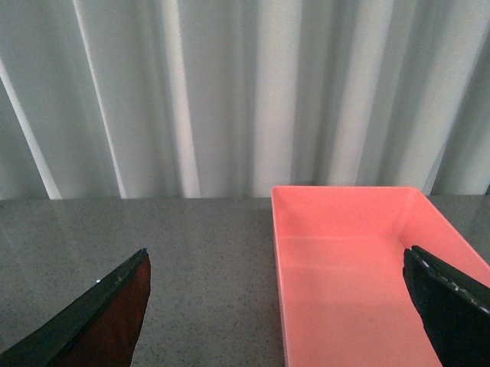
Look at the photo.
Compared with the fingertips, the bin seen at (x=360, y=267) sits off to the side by 6.8 inches to the right.
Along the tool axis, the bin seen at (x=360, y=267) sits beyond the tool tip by 11.0 inches.
